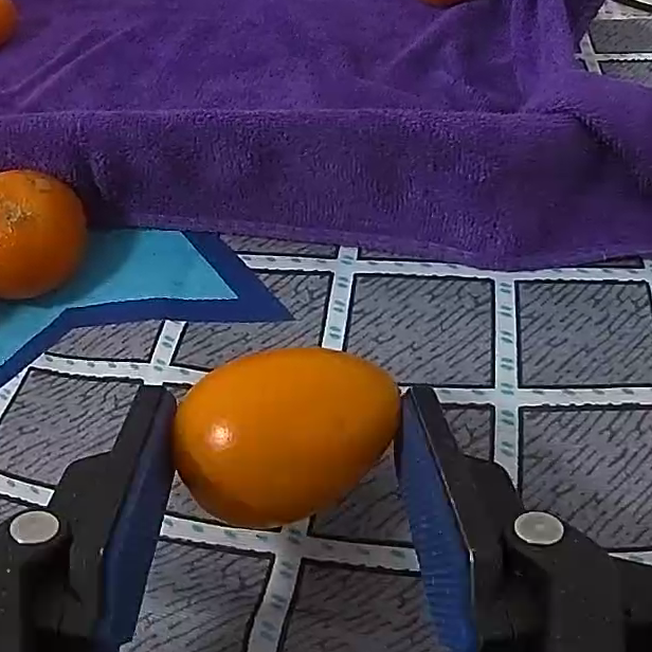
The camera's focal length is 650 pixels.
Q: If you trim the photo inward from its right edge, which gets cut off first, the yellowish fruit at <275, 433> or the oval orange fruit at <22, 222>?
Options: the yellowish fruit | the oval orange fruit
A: the yellowish fruit
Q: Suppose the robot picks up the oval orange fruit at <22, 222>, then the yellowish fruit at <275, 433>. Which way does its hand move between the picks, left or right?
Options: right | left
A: right
